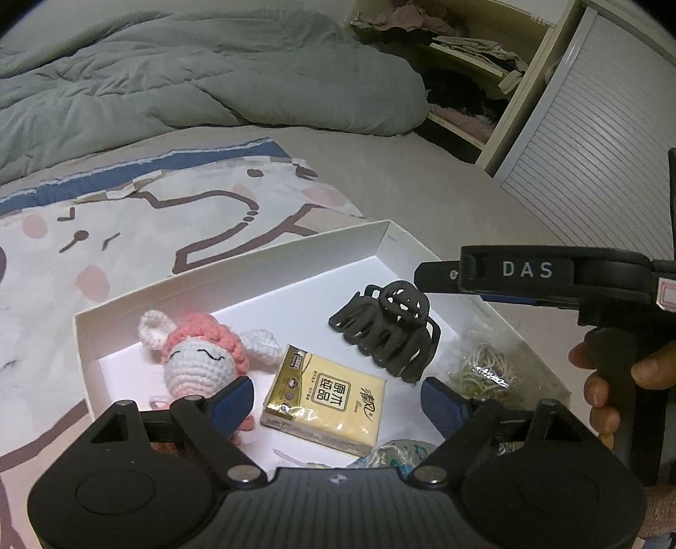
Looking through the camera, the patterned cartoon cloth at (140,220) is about 28 cm away.
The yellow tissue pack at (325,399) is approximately 7 cm in width.
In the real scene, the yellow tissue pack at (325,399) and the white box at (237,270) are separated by 12 cm, point to point.
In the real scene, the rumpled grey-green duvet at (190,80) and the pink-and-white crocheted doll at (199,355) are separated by 57 cm, point to point.
